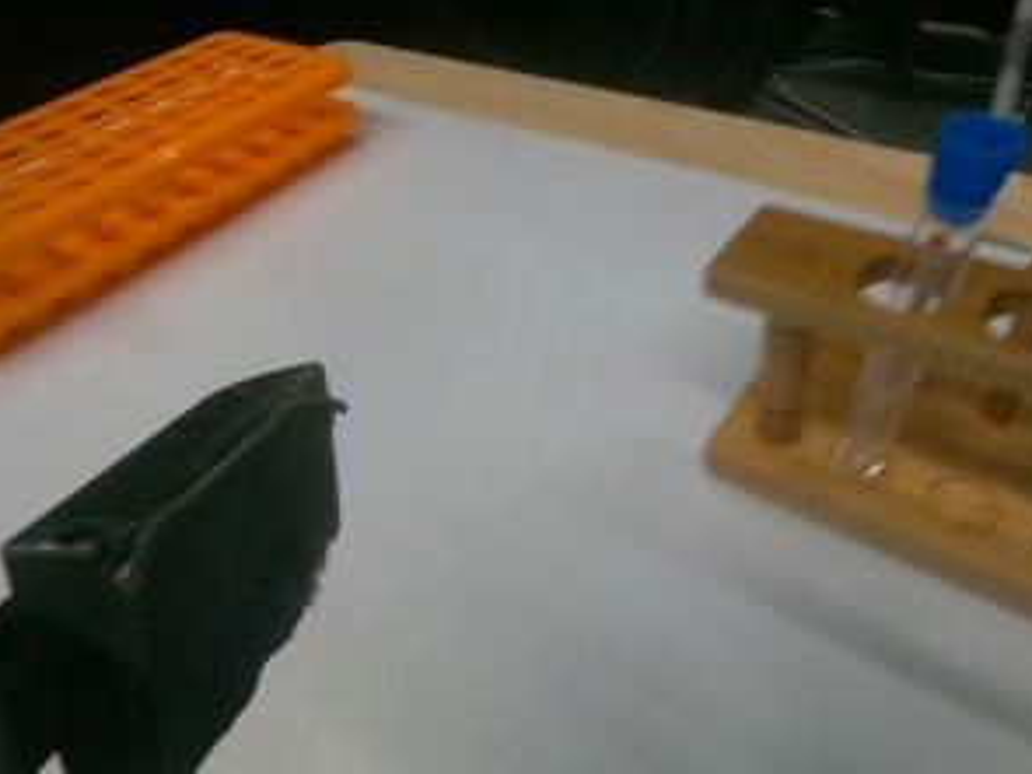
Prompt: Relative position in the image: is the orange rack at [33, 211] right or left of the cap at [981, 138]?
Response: left

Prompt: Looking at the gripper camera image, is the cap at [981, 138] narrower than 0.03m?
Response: Yes

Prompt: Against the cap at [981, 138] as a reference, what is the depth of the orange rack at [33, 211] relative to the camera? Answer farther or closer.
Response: farther

